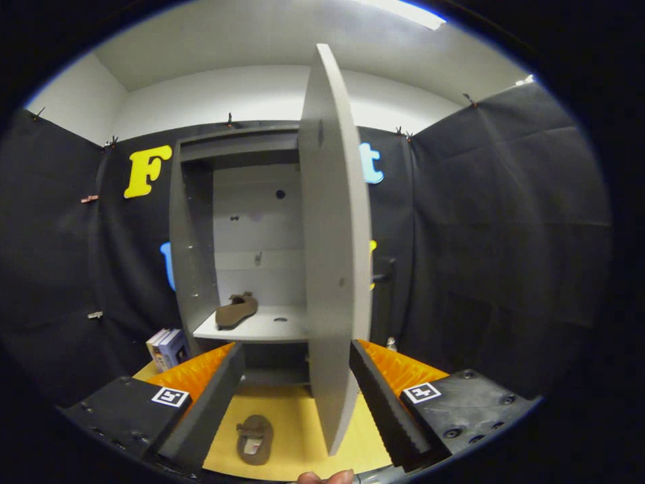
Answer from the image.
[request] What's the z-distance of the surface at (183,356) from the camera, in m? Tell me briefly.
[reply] The distance between the lens and the surface at (183,356) is 0.563 m.
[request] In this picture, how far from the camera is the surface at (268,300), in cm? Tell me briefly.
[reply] Seen from the camera, the surface at (268,300) lies at a depth of 74.9 cm.
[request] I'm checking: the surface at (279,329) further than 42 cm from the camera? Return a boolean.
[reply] True
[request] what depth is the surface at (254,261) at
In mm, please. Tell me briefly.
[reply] Seen from the camera, the surface at (254,261) lies at a depth of 742 mm.
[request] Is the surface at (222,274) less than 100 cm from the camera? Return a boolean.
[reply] True
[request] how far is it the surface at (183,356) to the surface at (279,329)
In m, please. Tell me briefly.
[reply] The Euclidean distance from the surface at (183,356) to the surface at (279,329) measures 0.416 m.
